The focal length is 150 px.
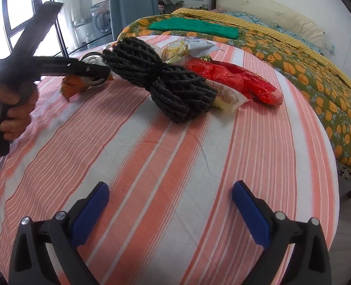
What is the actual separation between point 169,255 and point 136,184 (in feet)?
0.20

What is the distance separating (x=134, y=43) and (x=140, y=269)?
19.2cm

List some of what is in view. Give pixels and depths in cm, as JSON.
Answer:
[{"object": "pink-striped cloth", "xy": [169, 153], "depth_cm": 13.2}]

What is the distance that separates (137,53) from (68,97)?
0.460 feet

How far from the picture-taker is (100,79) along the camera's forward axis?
0.601ft

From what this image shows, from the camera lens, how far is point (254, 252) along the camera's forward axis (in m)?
0.08

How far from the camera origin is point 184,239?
0.09 meters

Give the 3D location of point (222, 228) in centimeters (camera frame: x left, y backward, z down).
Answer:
(-3.5, -9.3, 6.3)

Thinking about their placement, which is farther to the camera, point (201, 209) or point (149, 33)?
point (149, 33)

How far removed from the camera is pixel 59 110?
17.1cm

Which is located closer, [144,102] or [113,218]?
[113,218]

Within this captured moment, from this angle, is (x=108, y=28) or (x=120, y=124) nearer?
(x=120, y=124)

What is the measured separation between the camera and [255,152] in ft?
0.44

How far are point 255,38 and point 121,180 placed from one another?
76.0 centimetres

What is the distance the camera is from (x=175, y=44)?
0.20 meters

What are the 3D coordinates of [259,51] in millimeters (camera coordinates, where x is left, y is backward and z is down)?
(-269, -347, -289)

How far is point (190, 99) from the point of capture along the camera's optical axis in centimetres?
12.7

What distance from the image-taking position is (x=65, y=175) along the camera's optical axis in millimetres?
112
